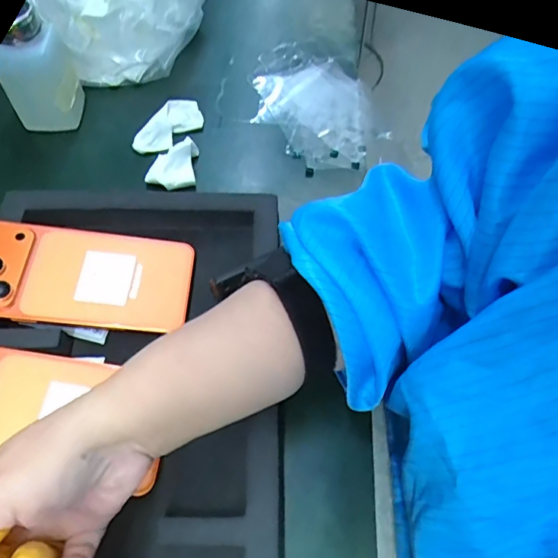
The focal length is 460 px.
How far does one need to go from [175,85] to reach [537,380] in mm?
432

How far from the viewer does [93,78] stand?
472 millimetres

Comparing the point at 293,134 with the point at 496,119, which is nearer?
the point at 496,119

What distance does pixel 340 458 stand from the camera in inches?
11.85

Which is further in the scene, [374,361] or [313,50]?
[313,50]

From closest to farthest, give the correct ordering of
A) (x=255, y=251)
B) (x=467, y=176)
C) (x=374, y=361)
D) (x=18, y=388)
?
(x=467, y=176), (x=374, y=361), (x=18, y=388), (x=255, y=251)

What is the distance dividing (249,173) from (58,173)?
0.577 ft

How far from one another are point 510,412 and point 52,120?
0.43 m

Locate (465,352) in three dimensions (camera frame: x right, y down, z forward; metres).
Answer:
(0.078, 0.031, 0.193)

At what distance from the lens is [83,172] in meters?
0.42

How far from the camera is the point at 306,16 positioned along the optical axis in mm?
555

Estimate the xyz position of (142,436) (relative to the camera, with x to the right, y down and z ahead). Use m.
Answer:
(-0.064, 0.074, 0.218)

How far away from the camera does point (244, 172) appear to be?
0.46 metres

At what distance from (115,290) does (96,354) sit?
4.7 centimetres

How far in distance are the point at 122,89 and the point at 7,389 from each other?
32.5 cm

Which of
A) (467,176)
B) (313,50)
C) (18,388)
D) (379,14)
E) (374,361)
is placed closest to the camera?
(467,176)

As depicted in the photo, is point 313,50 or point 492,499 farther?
point 313,50

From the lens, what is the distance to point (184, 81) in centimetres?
47.6

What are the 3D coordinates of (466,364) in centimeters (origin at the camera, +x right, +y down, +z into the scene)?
(7.8, 3.6, 19.4)

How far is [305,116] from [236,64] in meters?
0.10

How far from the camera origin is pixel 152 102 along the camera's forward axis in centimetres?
47.4

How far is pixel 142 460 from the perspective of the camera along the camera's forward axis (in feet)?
0.72

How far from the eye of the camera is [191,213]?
37.1 cm
